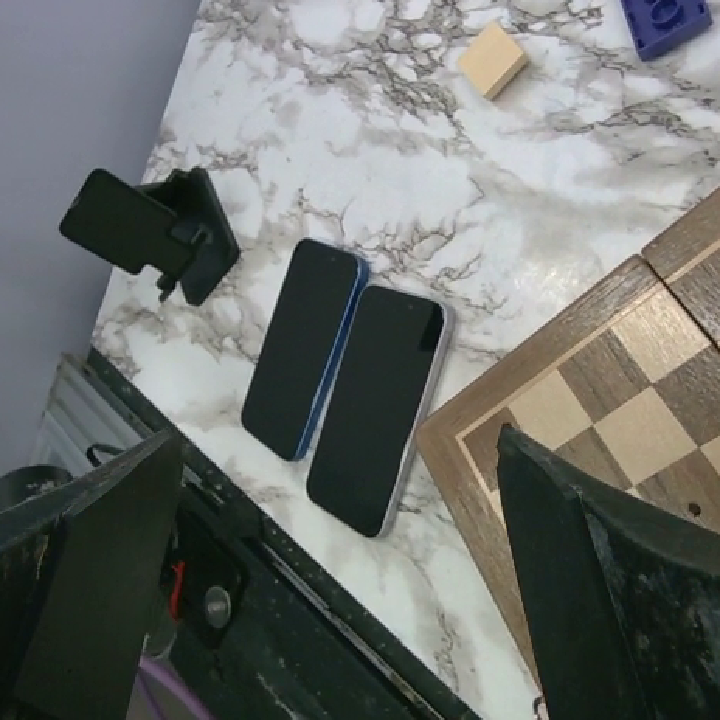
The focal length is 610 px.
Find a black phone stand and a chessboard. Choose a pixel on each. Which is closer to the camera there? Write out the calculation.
Black phone stand: pixel (166, 224), depth ≈ 46.3 cm
Chessboard: pixel (694, 382), depth ≈ 24.1 cm
Comparison: 24.1 < 46.3
Closer: chessboard
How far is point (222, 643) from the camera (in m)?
0.442
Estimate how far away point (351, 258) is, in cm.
39.4
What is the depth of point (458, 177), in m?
0.360
